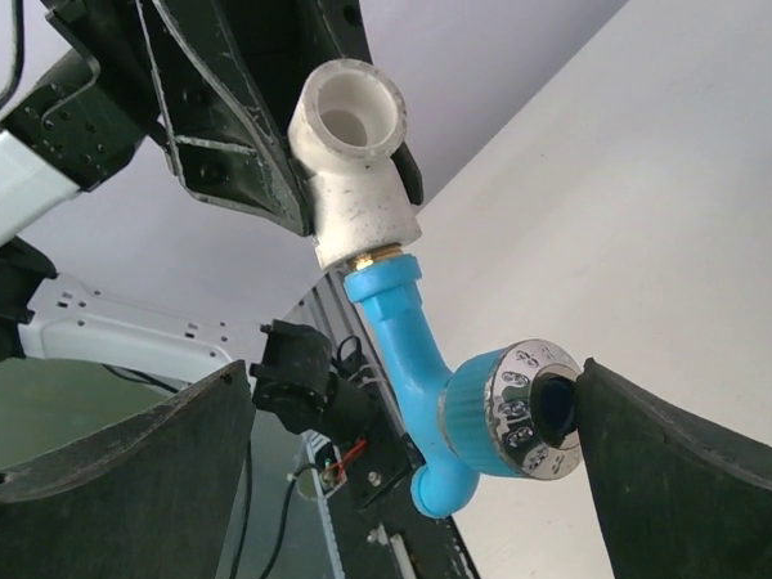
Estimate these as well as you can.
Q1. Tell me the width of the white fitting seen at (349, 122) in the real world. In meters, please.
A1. 0.031 meters

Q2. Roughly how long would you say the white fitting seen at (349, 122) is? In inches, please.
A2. 2.4 inches

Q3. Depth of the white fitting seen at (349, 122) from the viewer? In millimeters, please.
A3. 184 millimeters

